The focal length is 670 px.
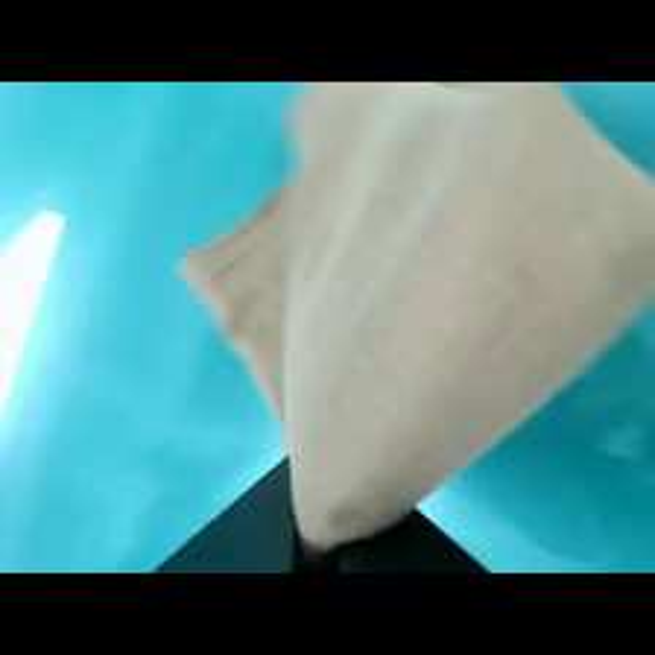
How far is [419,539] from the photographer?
0.114m

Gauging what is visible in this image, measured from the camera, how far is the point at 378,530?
0.388 ft

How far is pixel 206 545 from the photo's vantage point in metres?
0.115

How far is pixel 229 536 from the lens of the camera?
119mm
